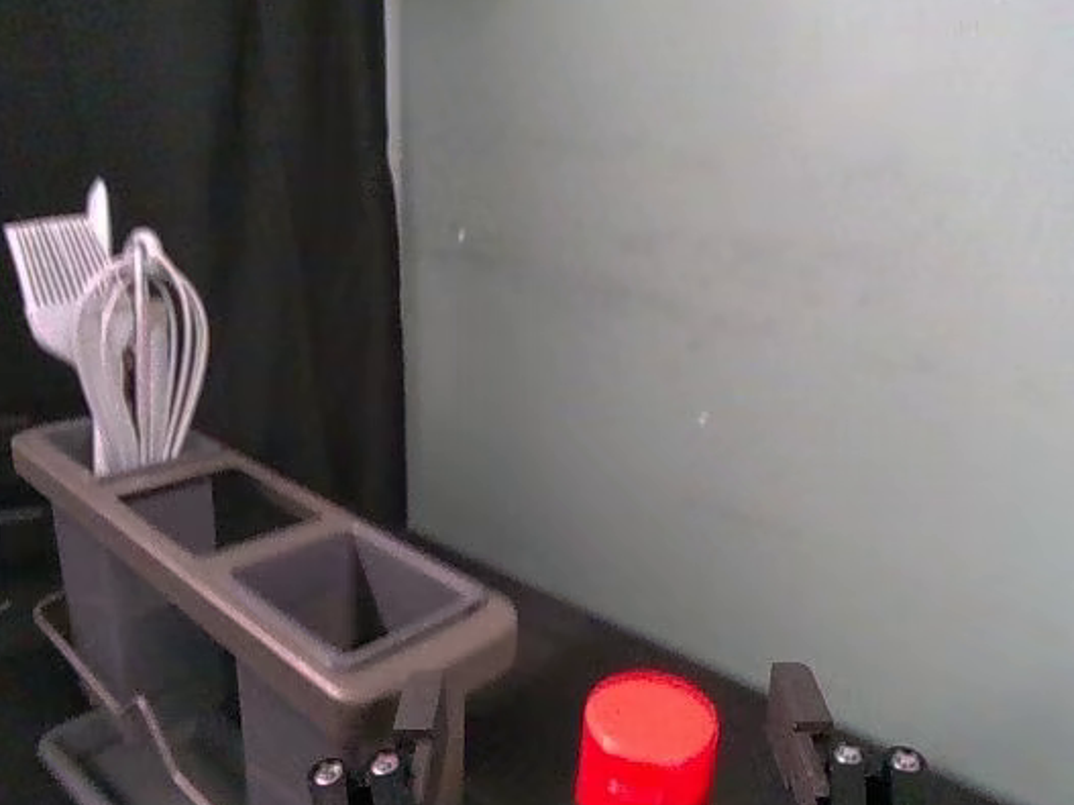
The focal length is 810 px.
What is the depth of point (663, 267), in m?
0.775
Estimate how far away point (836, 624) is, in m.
0.751
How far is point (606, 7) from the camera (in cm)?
74.8
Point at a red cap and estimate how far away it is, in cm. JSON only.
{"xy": [649, 757], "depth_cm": 16.0}
